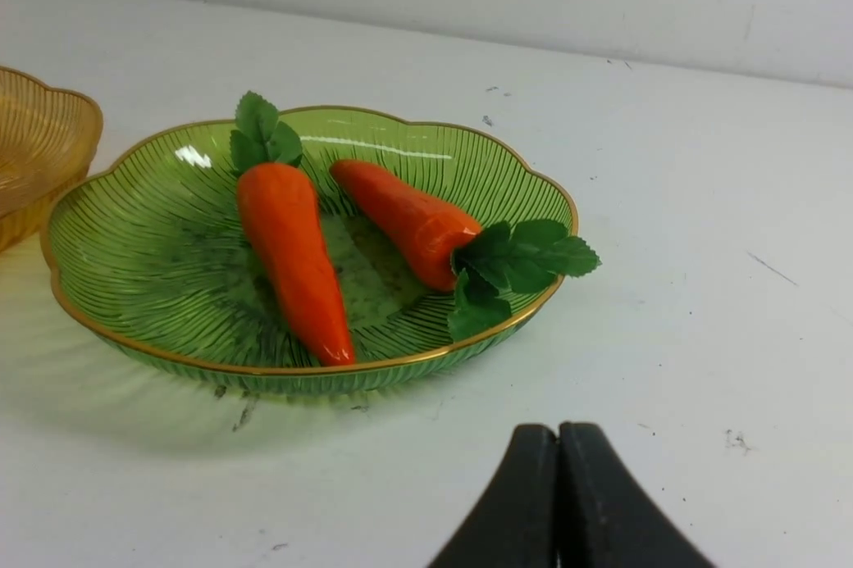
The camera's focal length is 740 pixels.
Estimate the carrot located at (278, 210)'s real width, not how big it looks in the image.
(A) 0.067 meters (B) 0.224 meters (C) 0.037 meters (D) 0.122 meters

(C)

